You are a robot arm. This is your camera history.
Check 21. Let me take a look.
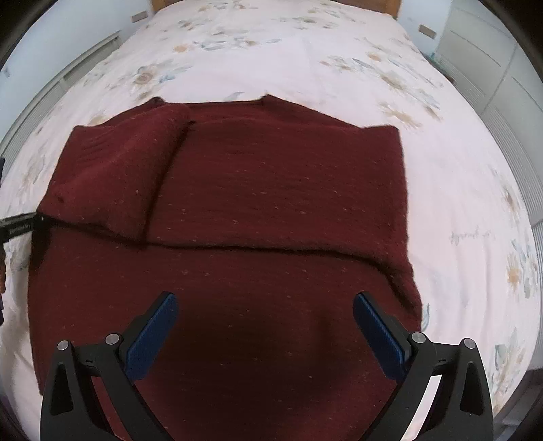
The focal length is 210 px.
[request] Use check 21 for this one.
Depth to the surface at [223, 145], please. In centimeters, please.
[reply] 21.3 centimetres.
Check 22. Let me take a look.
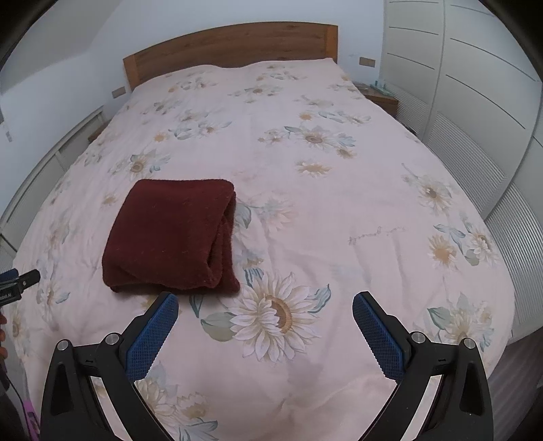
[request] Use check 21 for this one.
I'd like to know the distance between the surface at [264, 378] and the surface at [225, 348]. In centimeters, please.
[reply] 3.9 centimetres.
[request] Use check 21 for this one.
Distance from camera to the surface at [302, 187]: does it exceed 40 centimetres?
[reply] No.
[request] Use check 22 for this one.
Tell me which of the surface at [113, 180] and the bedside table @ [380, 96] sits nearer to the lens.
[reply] The surface at [113, 180].
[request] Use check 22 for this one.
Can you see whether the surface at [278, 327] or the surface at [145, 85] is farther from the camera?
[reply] The surface at [145, 85].
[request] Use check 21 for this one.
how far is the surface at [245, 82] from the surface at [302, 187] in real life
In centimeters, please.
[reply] 23.0 centimetres.
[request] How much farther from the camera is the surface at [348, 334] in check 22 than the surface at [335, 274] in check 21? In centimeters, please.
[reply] 9.4 centimetres.
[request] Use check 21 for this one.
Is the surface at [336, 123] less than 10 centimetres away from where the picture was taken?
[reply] No.
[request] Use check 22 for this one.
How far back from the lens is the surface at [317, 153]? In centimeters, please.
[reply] 52.4 centimetres.
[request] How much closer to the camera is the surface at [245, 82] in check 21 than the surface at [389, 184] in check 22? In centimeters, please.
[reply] 16.0 centimetres.
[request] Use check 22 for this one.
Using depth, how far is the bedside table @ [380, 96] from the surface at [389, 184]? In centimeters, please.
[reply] 145.9 centimetres.
